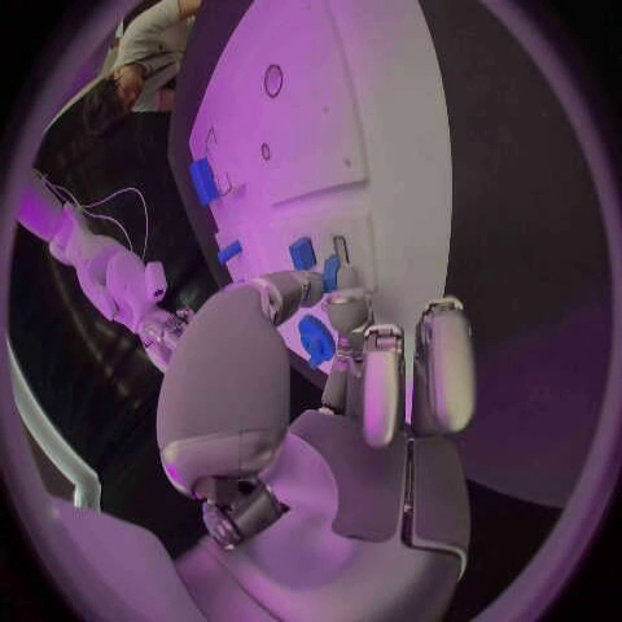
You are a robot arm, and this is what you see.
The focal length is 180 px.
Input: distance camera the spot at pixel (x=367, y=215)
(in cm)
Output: 11.1 cm.
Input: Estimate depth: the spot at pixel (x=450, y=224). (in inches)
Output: 3.2 in.
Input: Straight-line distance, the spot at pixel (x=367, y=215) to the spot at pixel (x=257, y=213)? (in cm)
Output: 14.1 cm.
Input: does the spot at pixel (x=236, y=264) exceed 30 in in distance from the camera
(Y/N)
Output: N.
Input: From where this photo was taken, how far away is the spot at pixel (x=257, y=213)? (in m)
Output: 0.194 m.
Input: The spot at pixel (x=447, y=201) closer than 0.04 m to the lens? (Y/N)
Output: N.
